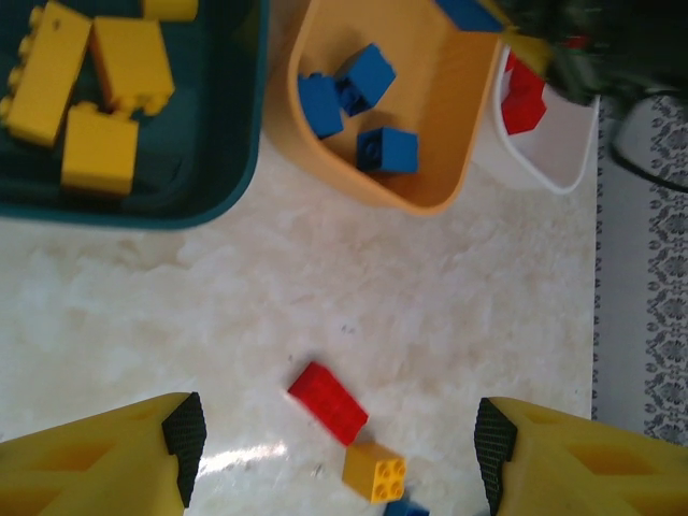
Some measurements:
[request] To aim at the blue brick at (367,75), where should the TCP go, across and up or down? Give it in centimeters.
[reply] 2.0 cm right / 5.9 cm up
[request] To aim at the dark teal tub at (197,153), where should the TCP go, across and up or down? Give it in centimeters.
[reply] 9.3 cm left / 1.5 cm up
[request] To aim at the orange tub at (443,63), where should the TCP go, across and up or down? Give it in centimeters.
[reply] 9.6 cm right / 6.6 cm up
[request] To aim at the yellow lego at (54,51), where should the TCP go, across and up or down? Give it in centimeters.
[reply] 13.9 cm left / 7.5 cm up
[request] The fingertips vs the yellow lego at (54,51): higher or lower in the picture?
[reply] lower
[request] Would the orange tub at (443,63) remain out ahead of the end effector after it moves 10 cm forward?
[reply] yes
